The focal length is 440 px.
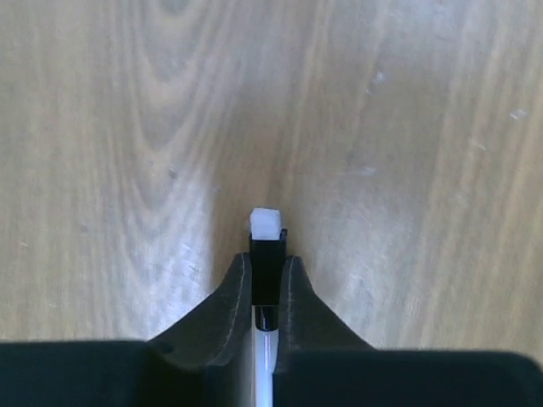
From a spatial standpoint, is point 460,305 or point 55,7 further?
point 460,305

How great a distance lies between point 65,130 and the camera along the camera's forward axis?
14.2cm

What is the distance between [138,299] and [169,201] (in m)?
0.037

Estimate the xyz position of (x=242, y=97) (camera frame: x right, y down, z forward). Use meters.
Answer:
(-0.009, -0.034, 0.141)

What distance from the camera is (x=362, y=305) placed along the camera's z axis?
15.7cm

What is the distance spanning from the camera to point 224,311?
0.094 meters

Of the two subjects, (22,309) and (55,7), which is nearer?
(55,7)

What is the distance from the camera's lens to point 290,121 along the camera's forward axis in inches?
5.60

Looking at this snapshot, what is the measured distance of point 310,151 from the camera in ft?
0.475

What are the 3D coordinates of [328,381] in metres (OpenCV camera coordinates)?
(0.004, 0.013, 0.031)

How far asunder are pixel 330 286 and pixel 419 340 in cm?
4.1

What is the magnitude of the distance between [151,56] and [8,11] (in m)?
0.043

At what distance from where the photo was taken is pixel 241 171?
0.146m

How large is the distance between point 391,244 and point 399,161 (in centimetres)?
2.9

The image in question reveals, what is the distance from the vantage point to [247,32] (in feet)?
0.447

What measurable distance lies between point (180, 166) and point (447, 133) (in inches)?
3.50

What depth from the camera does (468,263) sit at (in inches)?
6.07

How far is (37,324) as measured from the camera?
6.19 inches

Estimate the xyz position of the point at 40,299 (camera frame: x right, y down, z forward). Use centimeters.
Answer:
(-8.0, 3.3, 15.5)

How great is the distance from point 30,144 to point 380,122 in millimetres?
113
